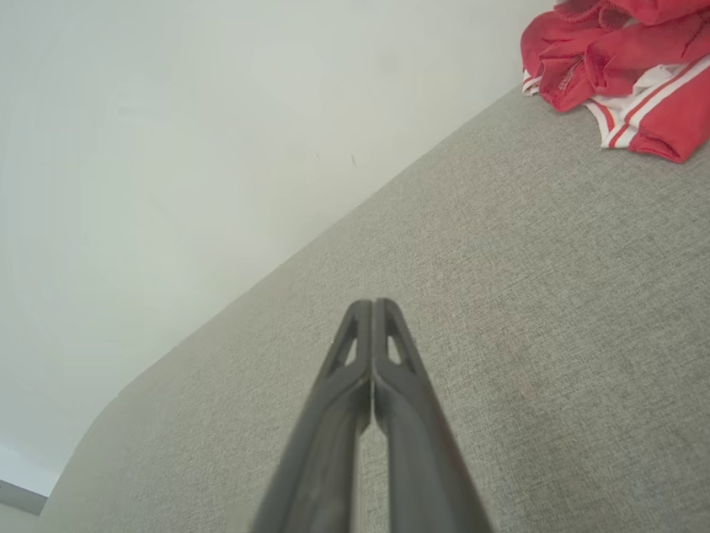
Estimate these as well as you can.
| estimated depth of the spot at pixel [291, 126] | 59.0 cm |
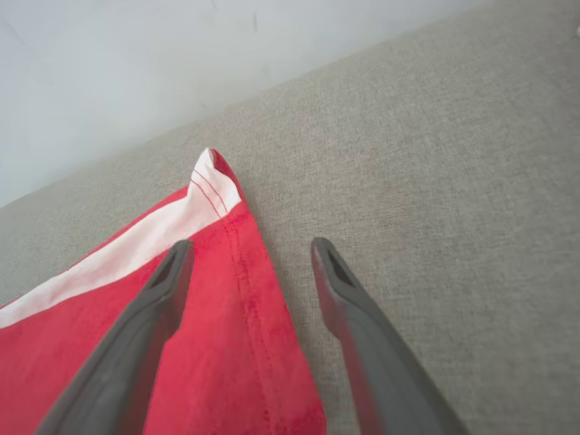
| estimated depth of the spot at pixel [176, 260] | 9.4 cm |
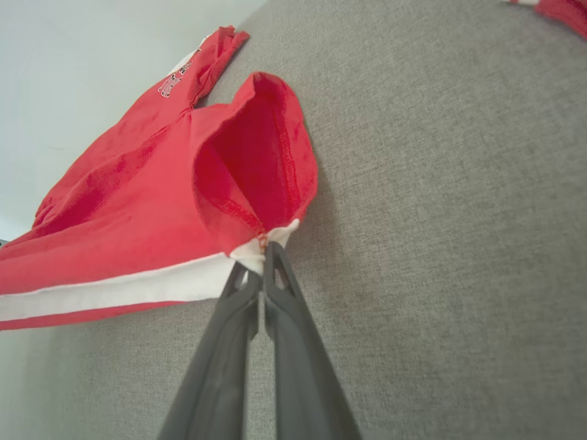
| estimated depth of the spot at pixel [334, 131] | 18.9 cm |
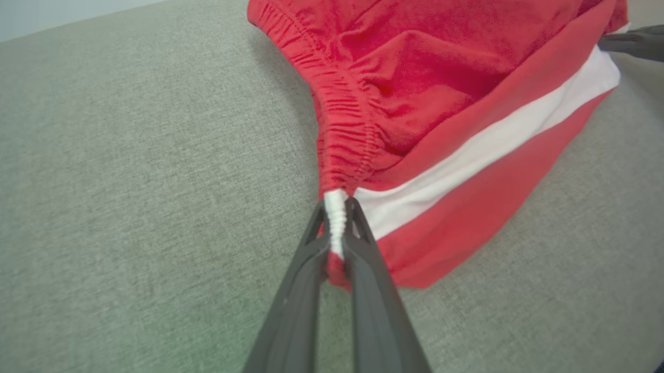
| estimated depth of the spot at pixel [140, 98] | 16.2 cm |
